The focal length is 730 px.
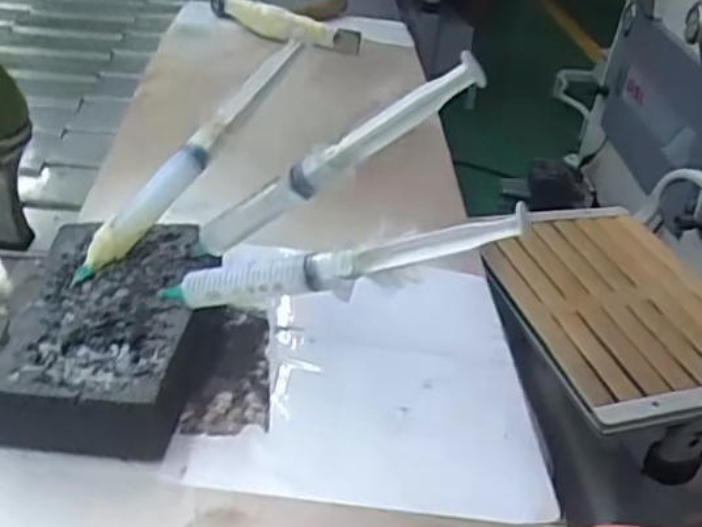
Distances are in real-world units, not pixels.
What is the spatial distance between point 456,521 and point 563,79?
7.934 feet

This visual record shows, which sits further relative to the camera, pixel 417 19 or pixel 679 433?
pixel 417 19

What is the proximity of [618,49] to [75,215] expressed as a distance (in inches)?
58.72

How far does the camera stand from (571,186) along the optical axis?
1923 mm

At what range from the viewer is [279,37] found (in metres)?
0.740

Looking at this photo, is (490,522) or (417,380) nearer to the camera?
(490,522)

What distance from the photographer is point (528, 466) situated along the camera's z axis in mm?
324

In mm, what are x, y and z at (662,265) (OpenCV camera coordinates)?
(409, 3, 965)

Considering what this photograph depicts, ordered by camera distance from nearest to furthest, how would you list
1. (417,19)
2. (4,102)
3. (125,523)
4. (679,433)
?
(125,523), (4,102), (679,433), (417,19)

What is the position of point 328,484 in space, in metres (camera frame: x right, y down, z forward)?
(-0.009, 0.091, 0.304)

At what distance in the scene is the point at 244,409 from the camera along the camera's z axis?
33.0cm

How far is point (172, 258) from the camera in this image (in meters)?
0.365

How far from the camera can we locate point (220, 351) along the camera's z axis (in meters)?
0.355

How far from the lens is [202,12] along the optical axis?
76.5cm

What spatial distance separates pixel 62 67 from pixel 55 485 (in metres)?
0.608

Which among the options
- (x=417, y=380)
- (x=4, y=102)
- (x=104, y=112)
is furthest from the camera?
(x=104, y=112)

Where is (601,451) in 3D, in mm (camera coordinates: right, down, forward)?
(319, 239, 934)

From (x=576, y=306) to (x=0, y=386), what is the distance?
710 mm

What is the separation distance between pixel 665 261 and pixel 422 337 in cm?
71.7

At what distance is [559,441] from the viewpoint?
36.52 inches

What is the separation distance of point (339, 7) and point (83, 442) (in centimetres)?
65.4

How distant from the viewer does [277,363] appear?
1.160 feet

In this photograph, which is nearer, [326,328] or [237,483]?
[237,483]
